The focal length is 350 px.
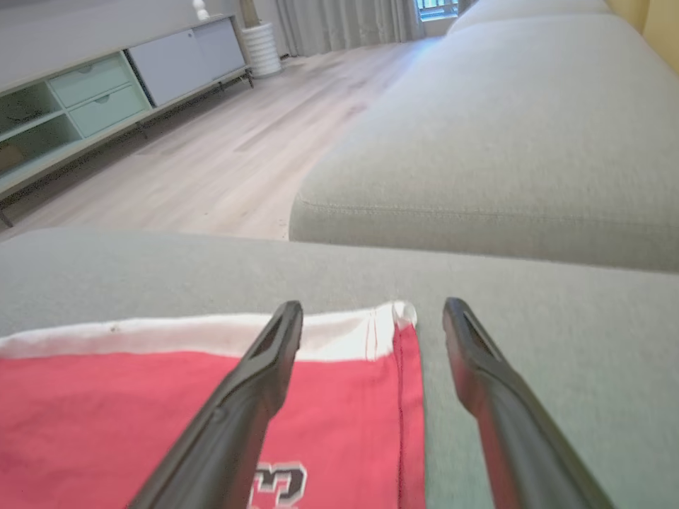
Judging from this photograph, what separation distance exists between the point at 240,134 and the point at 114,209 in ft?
2.501

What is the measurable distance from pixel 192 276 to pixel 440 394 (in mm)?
239

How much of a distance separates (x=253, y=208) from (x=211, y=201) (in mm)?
227

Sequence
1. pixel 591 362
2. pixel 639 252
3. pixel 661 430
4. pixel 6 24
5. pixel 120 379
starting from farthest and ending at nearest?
pixel 6 24
pixel 639 252
pixel 120 379
pixel 591 362
pixel 661 430

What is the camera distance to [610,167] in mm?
346

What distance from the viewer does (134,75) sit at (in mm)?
2082

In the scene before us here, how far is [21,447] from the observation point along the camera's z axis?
17.6 cm

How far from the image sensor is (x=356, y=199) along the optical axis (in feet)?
1.466

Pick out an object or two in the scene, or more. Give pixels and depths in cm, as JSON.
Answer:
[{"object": "shorts", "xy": [367, 332], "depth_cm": 20.4}, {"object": "wooden floor", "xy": [197, 155], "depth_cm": 184.8}, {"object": "low cabinet", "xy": [56, 106], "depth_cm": 179.9}]

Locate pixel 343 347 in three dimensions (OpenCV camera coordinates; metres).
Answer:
(0.002, 0.055, 0.201)

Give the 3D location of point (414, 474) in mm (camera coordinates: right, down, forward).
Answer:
(31, 92, 137)

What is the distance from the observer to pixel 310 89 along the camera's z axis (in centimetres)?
244.2

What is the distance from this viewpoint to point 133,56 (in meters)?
2.053

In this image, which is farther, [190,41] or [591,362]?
[190,41]

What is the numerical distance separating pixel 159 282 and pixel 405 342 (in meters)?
0.233

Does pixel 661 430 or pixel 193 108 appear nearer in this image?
pixel 661 430

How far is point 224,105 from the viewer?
2.614 metres

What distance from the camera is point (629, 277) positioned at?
9.04 inches
